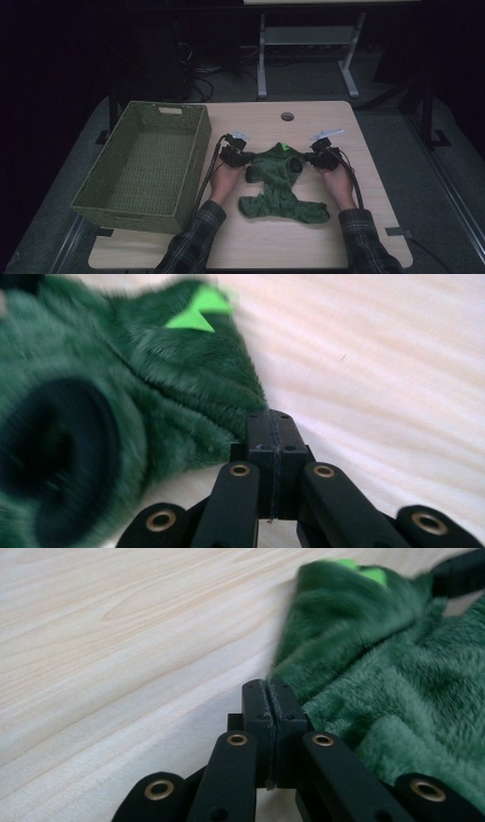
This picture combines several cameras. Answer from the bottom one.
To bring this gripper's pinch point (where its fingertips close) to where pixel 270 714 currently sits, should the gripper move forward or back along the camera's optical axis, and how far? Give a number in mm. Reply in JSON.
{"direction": "back", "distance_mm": 29}

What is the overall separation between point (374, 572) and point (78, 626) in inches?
6.58

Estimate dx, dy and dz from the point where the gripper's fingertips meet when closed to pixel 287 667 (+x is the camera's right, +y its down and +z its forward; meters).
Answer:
(0.011, -0.016, 0.002)

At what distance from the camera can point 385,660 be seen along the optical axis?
0.112 meters

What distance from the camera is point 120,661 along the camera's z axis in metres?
0.132

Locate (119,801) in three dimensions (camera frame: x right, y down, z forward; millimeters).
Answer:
(-50, 48, 101)

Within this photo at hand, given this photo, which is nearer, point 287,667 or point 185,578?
point 287,667

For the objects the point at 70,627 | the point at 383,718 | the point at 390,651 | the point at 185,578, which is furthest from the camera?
the point at 185,578

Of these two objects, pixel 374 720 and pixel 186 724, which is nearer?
pixel 374 720

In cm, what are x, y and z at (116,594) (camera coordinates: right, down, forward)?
(-7.9, -5.7, 15.3)

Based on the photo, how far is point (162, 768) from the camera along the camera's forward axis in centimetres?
10.9

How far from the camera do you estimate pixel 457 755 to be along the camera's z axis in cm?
9.0

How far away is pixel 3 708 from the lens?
11.2 cm

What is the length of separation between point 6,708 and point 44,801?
0.158 feet

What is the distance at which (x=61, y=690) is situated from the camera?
0.120 m

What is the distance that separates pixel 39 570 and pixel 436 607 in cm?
25.4

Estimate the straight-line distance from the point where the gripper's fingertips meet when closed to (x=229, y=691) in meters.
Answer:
0.025

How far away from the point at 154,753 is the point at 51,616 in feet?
0.332

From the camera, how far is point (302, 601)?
143 mm

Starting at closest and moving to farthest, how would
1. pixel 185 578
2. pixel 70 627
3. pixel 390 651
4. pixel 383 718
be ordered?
pixel 383 718 < pixel 390 651 < pixel 70 627 < pixel 185 578

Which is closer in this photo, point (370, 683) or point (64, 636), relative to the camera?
point (370, 683)

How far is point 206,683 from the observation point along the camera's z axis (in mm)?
132

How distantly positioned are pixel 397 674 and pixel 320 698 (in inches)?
1.55

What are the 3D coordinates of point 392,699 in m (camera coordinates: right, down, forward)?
(0.058, 0.005, 0.096)

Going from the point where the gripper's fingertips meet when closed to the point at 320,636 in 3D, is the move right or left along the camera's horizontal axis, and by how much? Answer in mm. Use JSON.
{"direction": "right", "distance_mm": 28}

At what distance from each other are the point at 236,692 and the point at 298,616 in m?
0.057

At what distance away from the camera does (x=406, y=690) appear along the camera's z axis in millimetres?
101
